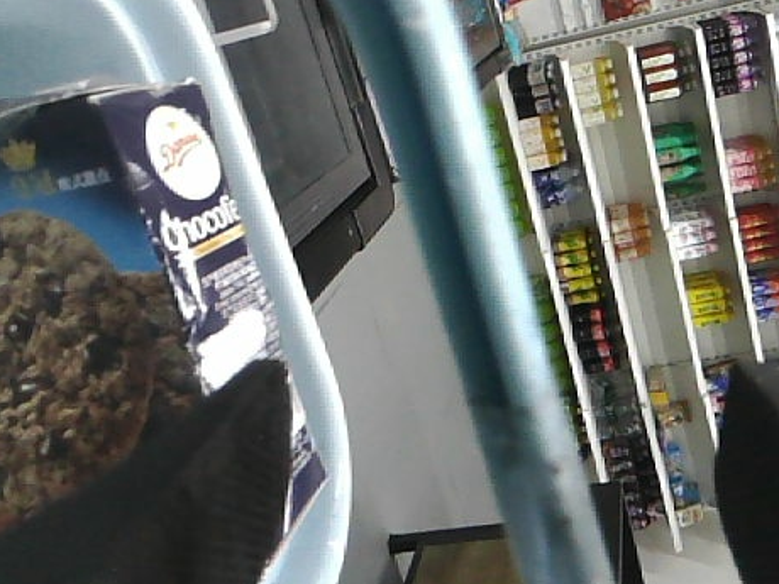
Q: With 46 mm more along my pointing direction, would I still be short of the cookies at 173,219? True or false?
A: true
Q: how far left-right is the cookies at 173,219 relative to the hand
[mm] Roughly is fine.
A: 77 to the left
